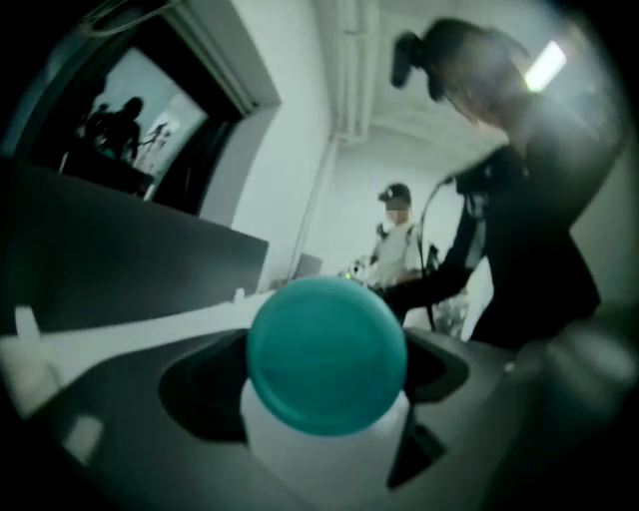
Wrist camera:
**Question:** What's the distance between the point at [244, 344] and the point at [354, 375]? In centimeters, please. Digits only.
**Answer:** 7

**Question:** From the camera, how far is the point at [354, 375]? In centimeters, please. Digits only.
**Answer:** 7

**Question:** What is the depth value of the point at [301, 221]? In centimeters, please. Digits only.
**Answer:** 156

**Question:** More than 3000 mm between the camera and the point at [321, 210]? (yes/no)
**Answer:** no

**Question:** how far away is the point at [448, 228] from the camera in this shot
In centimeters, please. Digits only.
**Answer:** 157

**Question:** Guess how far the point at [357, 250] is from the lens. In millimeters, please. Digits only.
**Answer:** 1802

